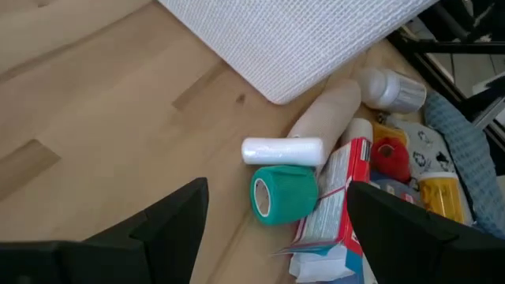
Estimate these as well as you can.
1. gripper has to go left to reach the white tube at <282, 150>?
no
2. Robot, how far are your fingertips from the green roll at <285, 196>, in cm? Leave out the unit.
11.2
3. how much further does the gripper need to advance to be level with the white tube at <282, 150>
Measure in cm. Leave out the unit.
12.3
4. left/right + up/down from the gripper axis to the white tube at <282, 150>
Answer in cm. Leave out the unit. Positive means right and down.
1.5, 3.0
